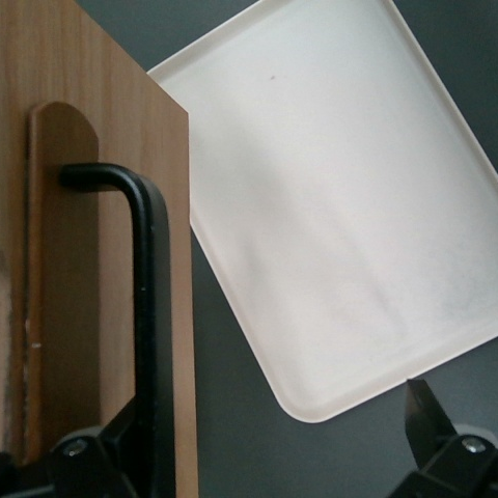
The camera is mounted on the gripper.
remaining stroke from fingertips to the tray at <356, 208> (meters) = 0.231
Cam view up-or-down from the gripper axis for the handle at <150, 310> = up
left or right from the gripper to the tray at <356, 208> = right
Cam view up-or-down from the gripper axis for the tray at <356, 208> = up
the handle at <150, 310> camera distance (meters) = 0.119
